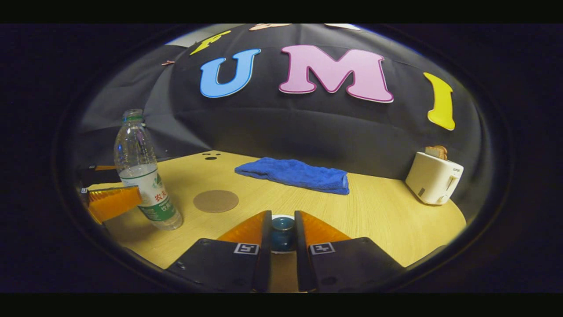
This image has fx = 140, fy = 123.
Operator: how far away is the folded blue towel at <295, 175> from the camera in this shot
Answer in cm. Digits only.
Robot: 43.6
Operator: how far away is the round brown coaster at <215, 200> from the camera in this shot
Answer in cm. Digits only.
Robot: 27.1
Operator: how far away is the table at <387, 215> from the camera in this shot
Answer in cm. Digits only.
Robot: 22.8
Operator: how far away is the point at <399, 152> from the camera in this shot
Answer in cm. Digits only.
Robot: 38.5
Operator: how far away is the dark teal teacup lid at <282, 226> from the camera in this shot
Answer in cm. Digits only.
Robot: 11.9
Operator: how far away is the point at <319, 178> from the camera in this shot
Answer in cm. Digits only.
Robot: 41.2
